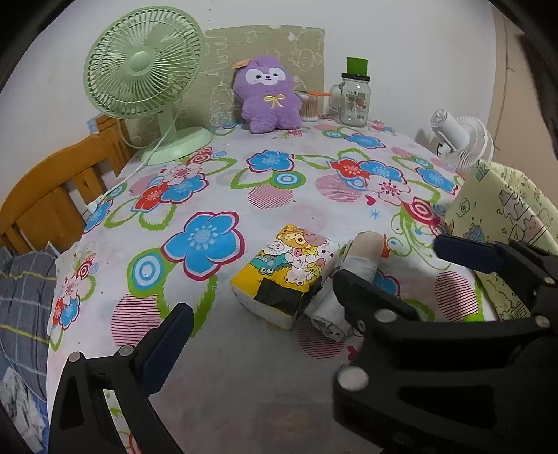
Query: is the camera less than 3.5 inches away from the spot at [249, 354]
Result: No
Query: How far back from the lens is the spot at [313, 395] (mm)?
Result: 111
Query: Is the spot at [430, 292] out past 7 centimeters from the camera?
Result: Yes
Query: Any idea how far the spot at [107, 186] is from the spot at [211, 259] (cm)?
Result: 58.7
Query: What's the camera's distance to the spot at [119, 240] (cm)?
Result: 21.2
